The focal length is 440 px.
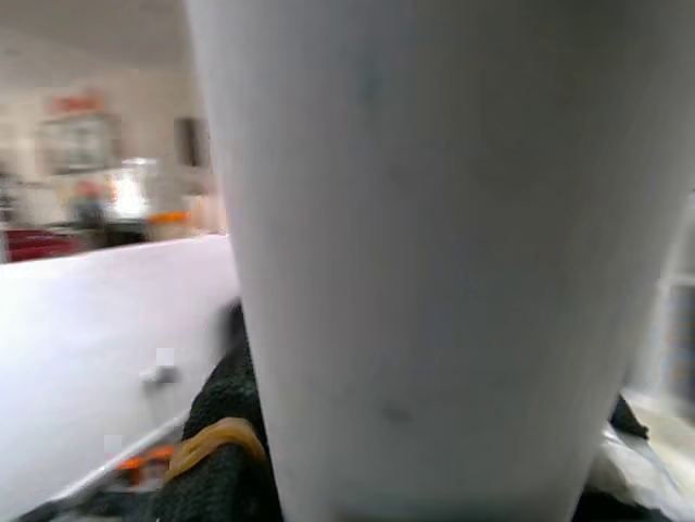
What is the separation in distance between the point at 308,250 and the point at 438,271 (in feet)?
0.052

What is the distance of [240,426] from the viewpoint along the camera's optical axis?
0.064 metres

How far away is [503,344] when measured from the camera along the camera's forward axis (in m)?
0.053

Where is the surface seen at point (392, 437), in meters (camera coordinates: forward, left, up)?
(0.060, -0.006, -0.025)

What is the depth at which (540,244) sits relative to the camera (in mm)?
50

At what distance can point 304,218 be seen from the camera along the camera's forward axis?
0.053m

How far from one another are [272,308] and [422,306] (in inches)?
0.83

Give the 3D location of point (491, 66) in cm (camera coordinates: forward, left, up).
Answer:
(4.5, -1.5, 1.9)

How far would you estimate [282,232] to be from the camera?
55 millimetres

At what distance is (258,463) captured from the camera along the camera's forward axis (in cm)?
6.4

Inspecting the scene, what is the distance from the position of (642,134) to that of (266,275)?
48 millimetres

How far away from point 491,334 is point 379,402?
17mm

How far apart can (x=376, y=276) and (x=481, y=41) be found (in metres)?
0.027

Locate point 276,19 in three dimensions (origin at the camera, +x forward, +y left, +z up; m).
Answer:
(0.048, 0.008, 0.026)

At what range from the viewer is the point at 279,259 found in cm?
5.7

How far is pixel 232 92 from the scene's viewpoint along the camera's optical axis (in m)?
0.054

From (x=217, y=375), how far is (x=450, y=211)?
1.90 inches

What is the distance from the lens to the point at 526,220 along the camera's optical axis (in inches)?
1.92
